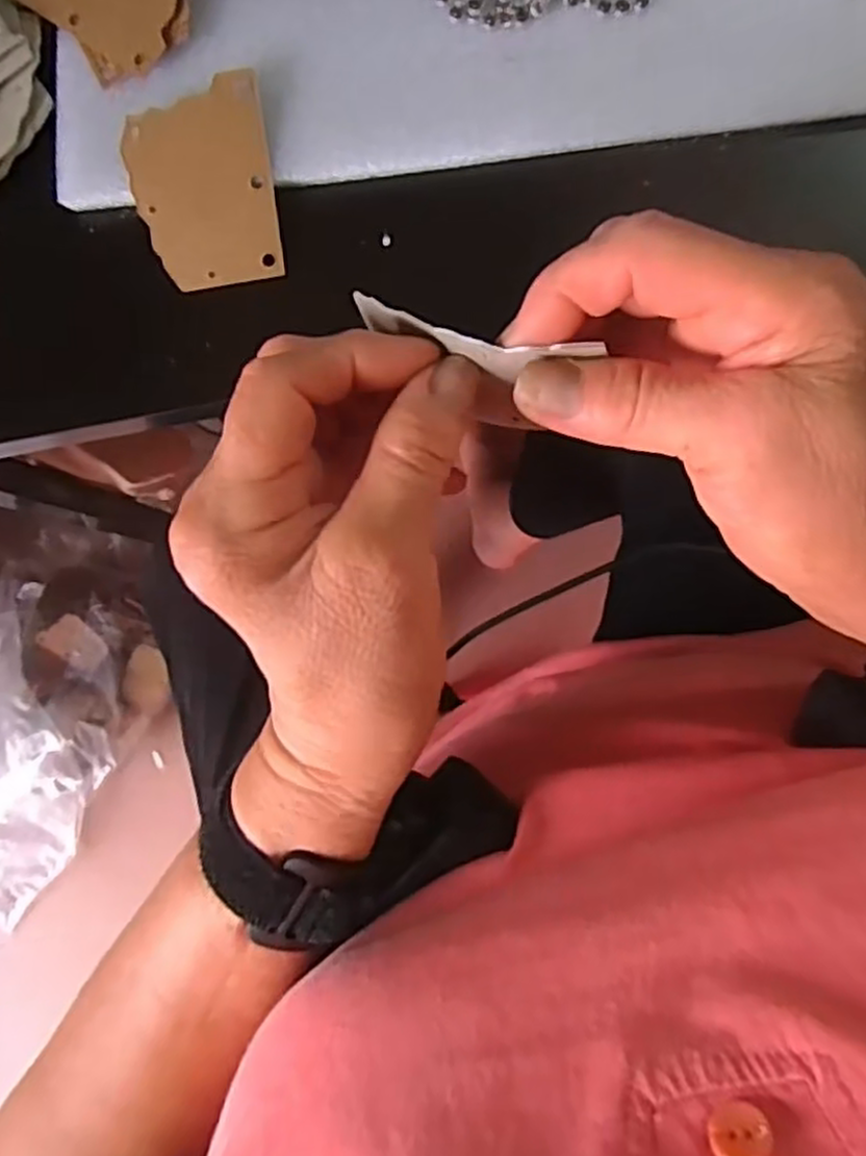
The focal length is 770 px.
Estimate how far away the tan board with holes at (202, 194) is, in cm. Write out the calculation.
Edges: (216, 75), (253, 282)
Physical span ≈ 8.1 cm
Span in the image = √((253 - 216)² + (282 - 75)²) = 210 px
Distance = focal length × physical span / span in the image = 770 × 8.1 / 210 = 29.7 cm
